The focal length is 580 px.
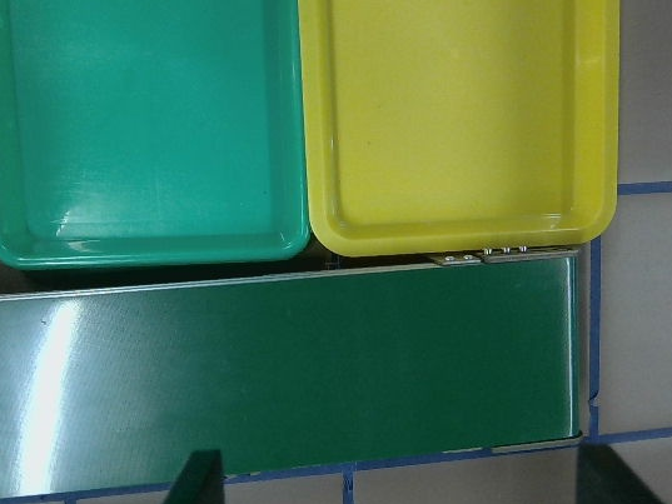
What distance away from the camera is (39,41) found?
18.10 inches

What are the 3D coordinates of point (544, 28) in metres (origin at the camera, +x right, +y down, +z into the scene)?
(0.178, -0.191, 0.491)

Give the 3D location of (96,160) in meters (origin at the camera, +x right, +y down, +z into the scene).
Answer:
(-0.193, -0.074, 0.476)

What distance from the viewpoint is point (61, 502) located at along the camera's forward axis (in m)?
0.508

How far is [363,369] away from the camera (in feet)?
1.461

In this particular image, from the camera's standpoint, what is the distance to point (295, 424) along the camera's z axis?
44.6cm

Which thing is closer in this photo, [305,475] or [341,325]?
[341,325]

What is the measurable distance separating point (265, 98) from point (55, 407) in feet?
0.941

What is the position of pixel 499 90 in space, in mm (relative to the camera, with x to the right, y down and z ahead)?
(141, -139, 496)

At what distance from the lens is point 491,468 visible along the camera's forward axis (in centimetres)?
54.1

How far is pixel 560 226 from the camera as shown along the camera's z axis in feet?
1.627

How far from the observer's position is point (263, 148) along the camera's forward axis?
48.7 cm

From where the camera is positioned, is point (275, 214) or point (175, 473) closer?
point (175, 473)

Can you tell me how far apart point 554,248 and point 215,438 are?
316 mm

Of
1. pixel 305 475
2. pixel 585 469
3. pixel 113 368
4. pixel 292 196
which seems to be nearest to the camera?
pixel 585 469

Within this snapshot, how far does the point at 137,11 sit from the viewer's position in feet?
1.524

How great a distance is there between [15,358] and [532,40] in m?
0.479

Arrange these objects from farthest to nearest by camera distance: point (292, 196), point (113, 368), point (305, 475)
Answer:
point (305, 475), point (292, 196), point (113, 368)

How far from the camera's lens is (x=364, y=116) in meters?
0.489

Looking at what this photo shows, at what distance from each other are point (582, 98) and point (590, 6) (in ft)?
0.242

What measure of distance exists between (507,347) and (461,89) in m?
0.219

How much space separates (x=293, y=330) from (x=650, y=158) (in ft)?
1.167
